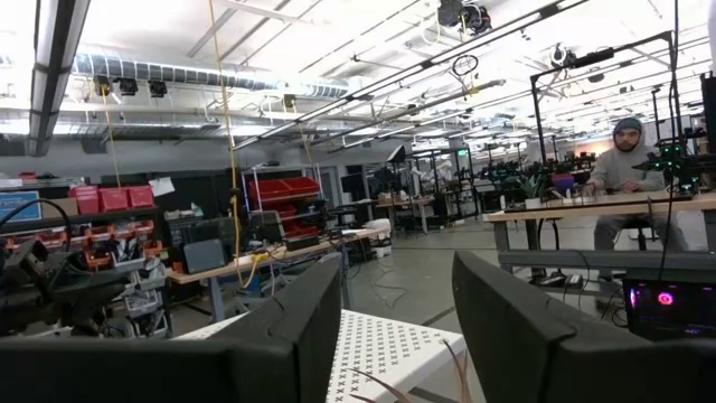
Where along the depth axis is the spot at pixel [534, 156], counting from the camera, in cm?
544.7 centimetres.
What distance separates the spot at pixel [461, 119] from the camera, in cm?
550.6 centimetres.
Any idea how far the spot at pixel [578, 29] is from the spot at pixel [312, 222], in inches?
158.2 inches.
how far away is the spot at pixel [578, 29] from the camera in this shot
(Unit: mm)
4144 millimetres.
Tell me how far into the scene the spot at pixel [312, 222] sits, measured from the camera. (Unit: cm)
506.9 centimetres.
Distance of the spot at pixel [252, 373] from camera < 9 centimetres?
Yes.
